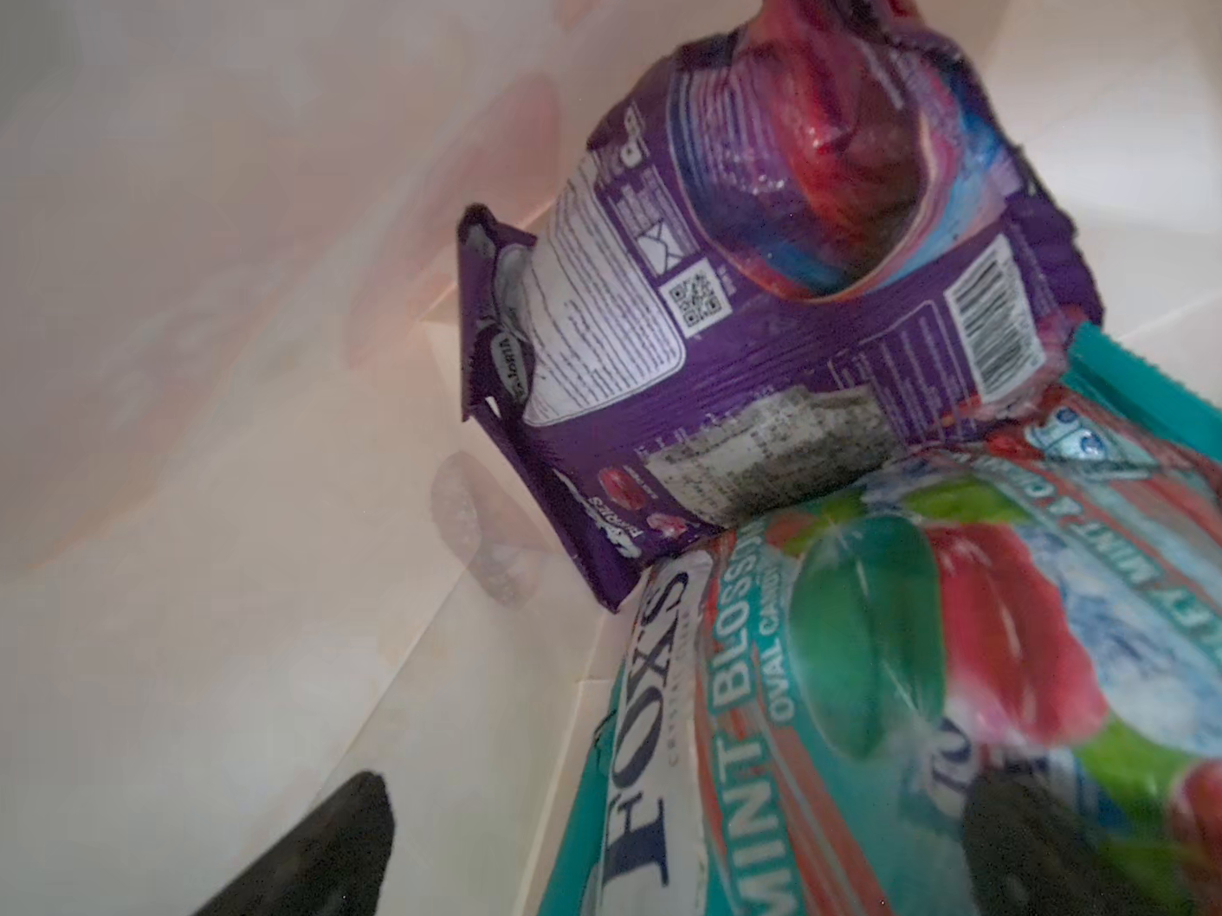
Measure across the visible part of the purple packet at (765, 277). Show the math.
Actual size ~ 12.4 cm
Endpoints: (514, 463), (992, 110)
Apparent size = sqrt((992 - 514)**2 + (463 - 110)**2) = 594 px
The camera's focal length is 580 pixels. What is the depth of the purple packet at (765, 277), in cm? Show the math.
Depth = focal length * actual size / apparent size = 580 * 12.4 / 594 = 12.1 cm
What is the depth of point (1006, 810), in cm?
8.2
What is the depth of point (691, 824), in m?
0.100
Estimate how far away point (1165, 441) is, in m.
0.117
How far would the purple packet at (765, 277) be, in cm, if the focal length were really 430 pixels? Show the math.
Depth = focal length * actual size / apparent size = 430 * 12.4 / 594 = 9.0 cm
